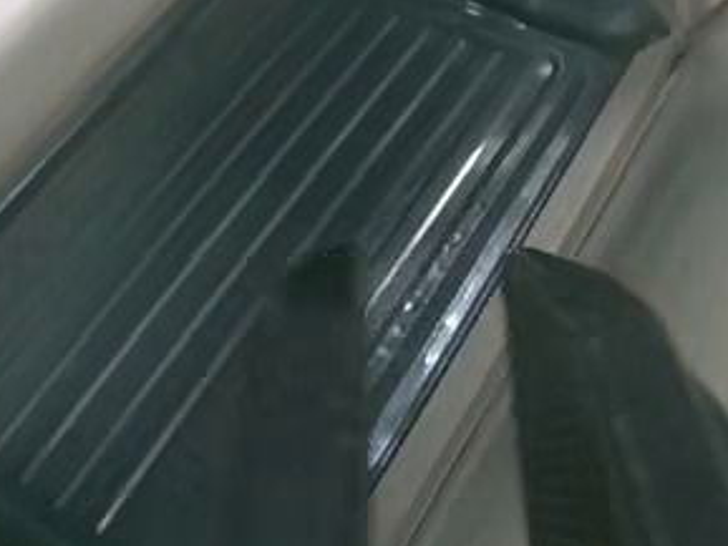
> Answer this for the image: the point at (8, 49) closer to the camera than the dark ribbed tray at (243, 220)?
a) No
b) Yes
b
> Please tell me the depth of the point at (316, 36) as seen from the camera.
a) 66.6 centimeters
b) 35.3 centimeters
b
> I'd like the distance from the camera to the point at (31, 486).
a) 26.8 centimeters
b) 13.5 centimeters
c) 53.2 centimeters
a
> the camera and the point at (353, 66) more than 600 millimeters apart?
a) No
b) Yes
a
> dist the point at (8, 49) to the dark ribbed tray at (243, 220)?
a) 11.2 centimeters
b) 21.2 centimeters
b
